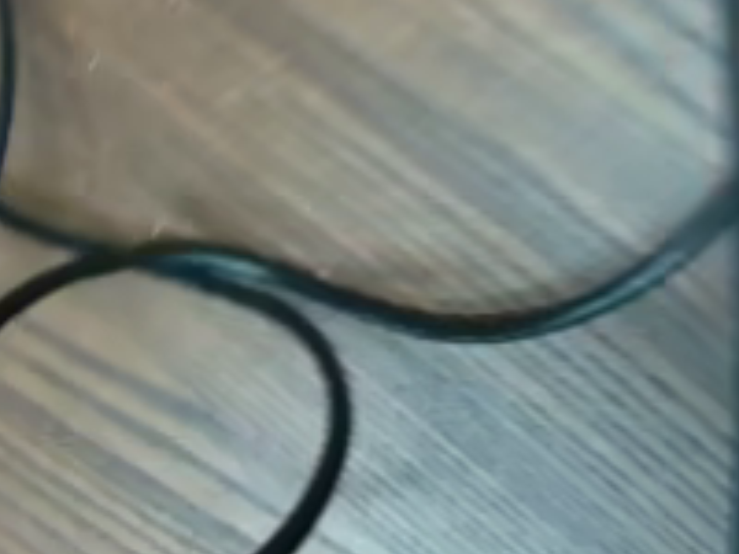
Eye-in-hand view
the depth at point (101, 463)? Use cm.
Estimated at 30 cm.
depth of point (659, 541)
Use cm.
Looks like 24 cm.
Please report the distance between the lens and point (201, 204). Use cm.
Estimated at 27 cm.
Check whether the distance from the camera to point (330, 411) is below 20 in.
Yes.
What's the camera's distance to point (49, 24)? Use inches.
I'd say 11 in.
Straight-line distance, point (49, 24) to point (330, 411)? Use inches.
roughly 4 in
